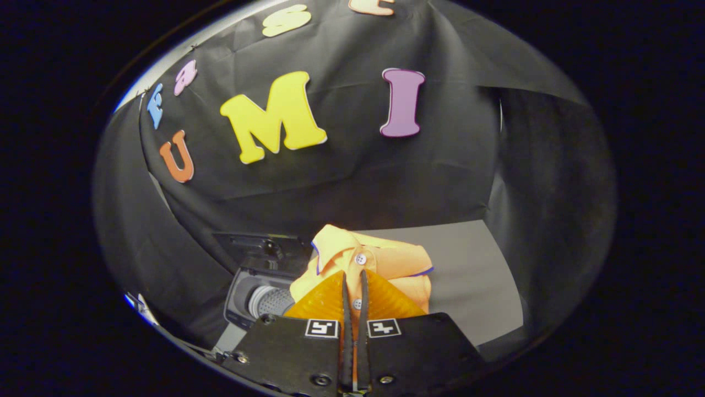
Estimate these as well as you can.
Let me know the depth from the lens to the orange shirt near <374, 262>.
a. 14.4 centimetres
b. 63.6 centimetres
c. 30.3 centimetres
a
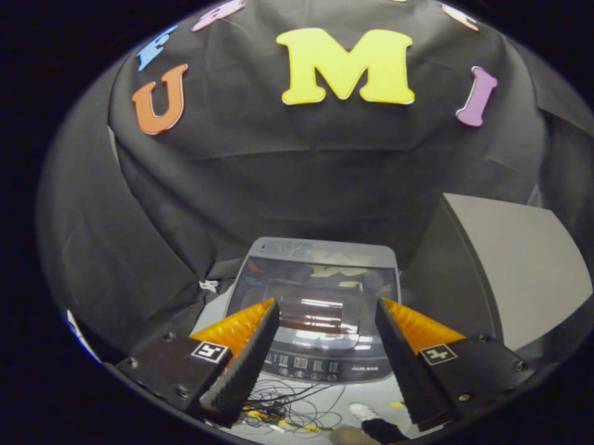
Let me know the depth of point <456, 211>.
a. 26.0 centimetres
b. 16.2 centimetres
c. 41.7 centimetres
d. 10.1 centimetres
a
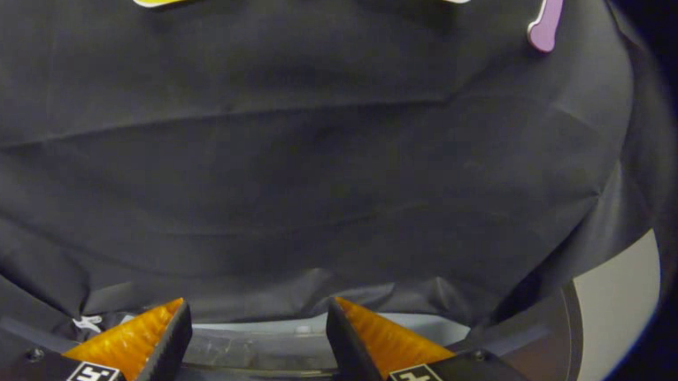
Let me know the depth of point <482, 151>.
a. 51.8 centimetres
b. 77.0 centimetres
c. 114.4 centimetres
a
